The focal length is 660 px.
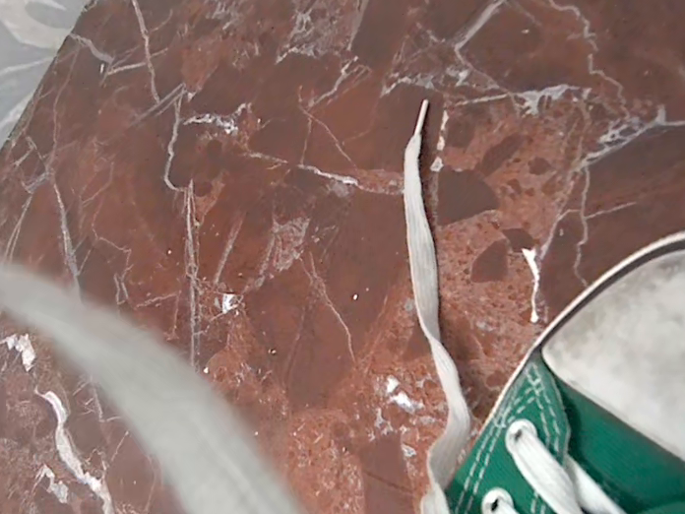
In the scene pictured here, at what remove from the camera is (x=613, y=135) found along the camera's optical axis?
241mm

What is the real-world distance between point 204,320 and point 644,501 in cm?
22.8

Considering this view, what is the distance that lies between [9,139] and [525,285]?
508 millimetres

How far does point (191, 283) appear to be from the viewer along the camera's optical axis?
35.2cm

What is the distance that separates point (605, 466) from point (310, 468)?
129mm

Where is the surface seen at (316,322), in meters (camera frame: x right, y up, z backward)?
(-0.012, -0.027, -0.289)

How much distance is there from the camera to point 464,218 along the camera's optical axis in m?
0.265

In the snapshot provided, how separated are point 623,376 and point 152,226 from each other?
0.977 ft

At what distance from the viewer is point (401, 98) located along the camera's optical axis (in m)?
0.312

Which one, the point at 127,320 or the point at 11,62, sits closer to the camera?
the point at 127,320

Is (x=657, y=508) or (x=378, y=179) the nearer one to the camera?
(x=657, y=508)

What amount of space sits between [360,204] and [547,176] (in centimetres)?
8.5

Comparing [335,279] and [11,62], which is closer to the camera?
[335,279]

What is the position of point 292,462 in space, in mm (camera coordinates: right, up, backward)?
(-21, -79, -267)

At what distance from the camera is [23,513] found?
1.192 ft

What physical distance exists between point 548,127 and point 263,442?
0.545ft

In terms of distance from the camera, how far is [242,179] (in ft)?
1.180

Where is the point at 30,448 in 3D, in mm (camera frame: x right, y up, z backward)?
(-185, -106, -384)

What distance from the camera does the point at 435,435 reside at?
23.5cm

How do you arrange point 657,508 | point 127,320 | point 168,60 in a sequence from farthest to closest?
point 168,60 → point 127,320 → point 657,508

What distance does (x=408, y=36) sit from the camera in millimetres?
325

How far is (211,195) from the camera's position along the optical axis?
371mm

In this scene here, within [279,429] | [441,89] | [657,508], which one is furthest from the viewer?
[441,89]
